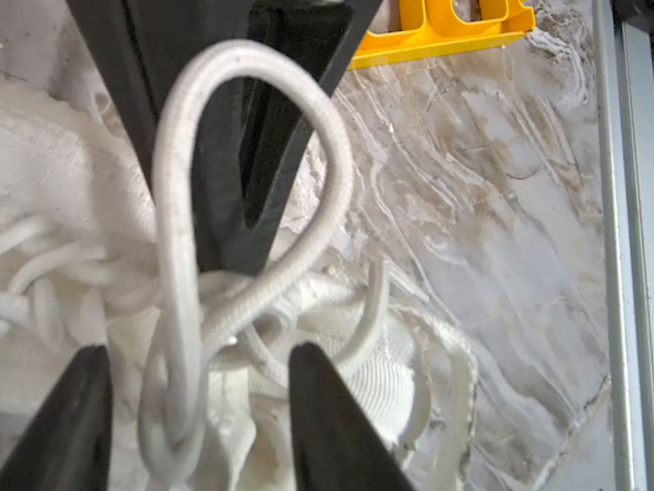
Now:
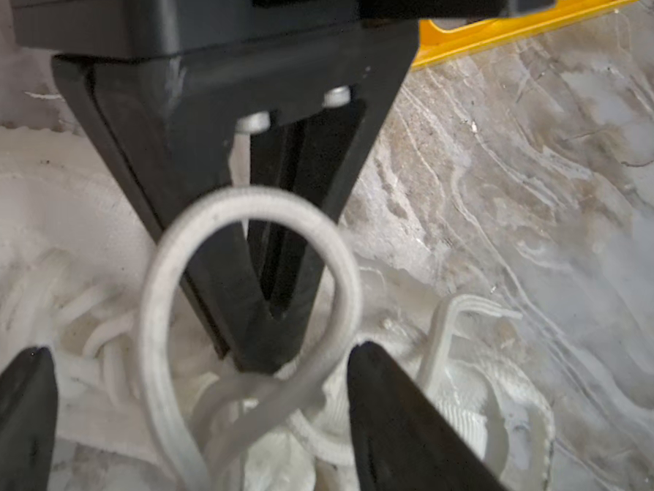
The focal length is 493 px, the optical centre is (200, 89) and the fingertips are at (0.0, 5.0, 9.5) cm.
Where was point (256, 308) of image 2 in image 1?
[234, 208]
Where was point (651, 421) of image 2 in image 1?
[528, 407]
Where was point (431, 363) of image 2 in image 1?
[373, 310]
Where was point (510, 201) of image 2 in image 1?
[419, 198]
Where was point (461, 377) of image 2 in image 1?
[394, 329]
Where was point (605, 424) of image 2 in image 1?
[492, 410]
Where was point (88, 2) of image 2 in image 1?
out of view
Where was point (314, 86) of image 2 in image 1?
out of view
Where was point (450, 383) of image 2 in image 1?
[384, 336]
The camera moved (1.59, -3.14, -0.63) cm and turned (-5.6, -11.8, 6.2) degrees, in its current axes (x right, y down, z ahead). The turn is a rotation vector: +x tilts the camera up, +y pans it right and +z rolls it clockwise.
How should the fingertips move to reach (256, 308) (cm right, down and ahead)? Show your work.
In image 1: (234, 208)
Lens distortion: small
With the camera's turn undone = (234, 208) rotated by (5.6, 11.8, -6.2) degrees = (348, 152)
Shift in y = 152 - 308 = -156 px
Pixels from centre = 152 - 89 = 63 px
Depth = (focal length × move down - pixels from centre × move ahead) / shift = (493 × (-3.14) - 63 × (-0.63)) / (-156) = (-1548.02 - (-39.69)) / (-156) = -1508.33 / (-156) = 9.7 cm
Right of the camera ≈ 1.1 cm
Down from the camera ≈ 4.0 cm
Offset = (right, down, depth) - fingertips = (1.1, 4.0, 9.7) - (0.0, 5.0, 9.5) = (1.1, -1.0, 0.2) cm
Would closing now pinch that exact spot? maybe
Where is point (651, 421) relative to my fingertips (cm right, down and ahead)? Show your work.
In image 1: (528, 407)
Lens distortion: small
With the camera's turn undone = (528, 407) rotated by (5.6, 11.8, -6.2) degrees = (710, 347)
Shift in y = 347 - 421 = -74 px
Pixels from centre = 347 - 89 = 258 px
Depth = (focal length × move down - pixels from centre × move ahead) / shift = (493 × (-3.14) - 258 × (-0.63)) / (-74) = (-1548.02 - (-162.54)) / (-74) = -1385.48 / (-74) = 18.7 cm
Right of the camera ≈ 17.2 cm
Down from the camera ≈ 11.7 cm
Offset = (right, down, depth) - fingertips = (17.2, 11.7, 18.7) - (0.0, 5.0, 9.5) = (17.2, 6.7, 9.2) cm
Would closing now pinch that exact spot? no
